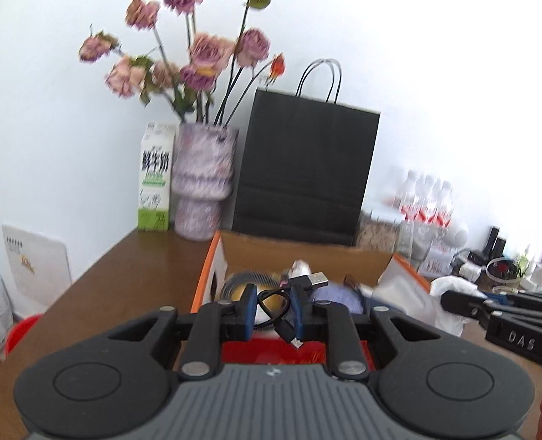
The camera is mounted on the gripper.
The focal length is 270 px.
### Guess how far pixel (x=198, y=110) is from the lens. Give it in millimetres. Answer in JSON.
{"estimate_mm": 461}

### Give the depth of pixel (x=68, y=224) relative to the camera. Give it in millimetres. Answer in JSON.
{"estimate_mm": 661}

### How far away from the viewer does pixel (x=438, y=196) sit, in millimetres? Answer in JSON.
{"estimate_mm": 607}

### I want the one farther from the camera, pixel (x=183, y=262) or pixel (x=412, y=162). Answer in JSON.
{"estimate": "pixel (x=412, y=162)"}

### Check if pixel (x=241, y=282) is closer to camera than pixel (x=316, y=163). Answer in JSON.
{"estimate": true}

